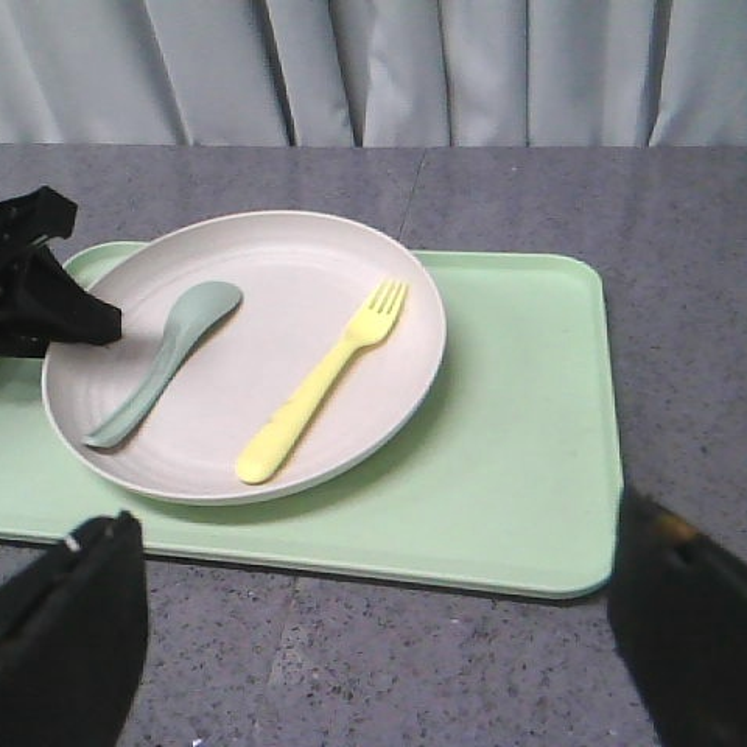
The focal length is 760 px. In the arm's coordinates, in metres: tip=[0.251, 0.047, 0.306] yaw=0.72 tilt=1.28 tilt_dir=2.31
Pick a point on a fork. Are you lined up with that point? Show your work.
Fork: pixel (371, 322)
Where the gripper would land if it went straight down: below the image
Gap right in the image ≈ -0.014 m
Gap up in the image ≈ 0.321 m
Image right, in the arm's axes = (cos(yaw), sin(yaw)) = (cos(0.72), sin(0.72)) = (0.752, 0.659)
Image up, in the arm's axes = (-sin(yaw), cos(yaw)) = (-0.659, 0.752)
Move = gap right × image right + gap up × image up = -0.014 × (0.752, 0.659) + 0.321 × (-0.659, 0.752) = (-0.222, 0.232) m
New position = tip + move = (0.251, 0.047) + (-0.222, 0.232) = (0.029, 0.279) m
Length of the move = √((-0.222)² + 0.232²) = 0.321 m
Lined up (within 0.02 m)? 0.321 ≥ 0.02, so no
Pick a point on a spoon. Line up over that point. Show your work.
Spoon: pixel (204, 304)
Where the gripper would land if it went straight down: below the image
Gap right in the image ≈ -0.121 m
Gap up in the image ≈ 0.344 m
Image right, in the arm's axes = (cos(yaw), sin(yaw)) = (cos(0.72), sin(0.72)) = (0.752, 0.659)
Image up, in the arm's axes = (-sin(yaw), cos(yaw)) = (-0.659, 0.752)
Move = gap right × image right + gap up × image up = -0.121 × (0.752, 0.659) + 0.344 × (-0.659, 0.752) = (-0.318, 0.179) m
New position = tip + move = (0.251, 0.047) + (-0.318, 0.179) = (-0.067, 0.226) m
Length of the move = √((-0.318)² + 0.179²) = 0.365 m
Lined up already (within 0.02 m)? 0.365 ≥ 0.02, so no
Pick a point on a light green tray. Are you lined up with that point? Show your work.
Light green tray: pixel (492, 497)
Where the gripper would land if it went straight down: below the image
Gap right in the image ≈ 0.041 m
Gap up in the image ≈ 0.182 m
Image right, in the arm's axes = (cos(yaw), sin(yaw)) = (cos(0.72), sin(0.72)) = (0.752, 0.659)
Image up, in the arm's axes = (-sin(yaw), cos(yaw)) = (-0.659, 0.752)
Move = gap right × image right + gap up × image up = 0.041 × (0.752, 0.659) + 0.182 × (-0.659, 0.752) = (-0.089, 0.164) m
New position = tip + move = (0.251, 0.047) + (-0.089, 0.164) = (0.162, 0.211) m
Length of the move = √((-0.089)² + 0.164²) = 0.187 m
Lined up (within 0.02 m)? 0.187 ≥ 0.02, so no
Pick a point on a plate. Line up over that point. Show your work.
Plate: pixel (305, 268)
Where the gripper would land if it went straight down: below the image
Gap right in the image ≈ -0.057 m
Gap up in the image ≈ 0.378 m
Image right, in the arm's axes = (cos(yaw), sin(yaw)) = (cos(0.72), sin(0.72)) = (0.752, 0.659)
Image up, in the arm's axes = (-sin(yaw), cos(yaw)) = (-0.659, 0.752)
Move = gap right × image right + gap up × image up = -0.057 × (0.752, 0.659) + 0.378 × (-0.659, 0.752) = (-0.292, 0.247) m
New position = tip + move = (0.251, 0.047) + (-0.292, 0.247) = (-0.041, 0.294) m
Length of the move = √((-0.292)² + 0.247²) = 0.382 m
Lined up already (within 0.02 m)? 0.382 ≥ 0.02, so no
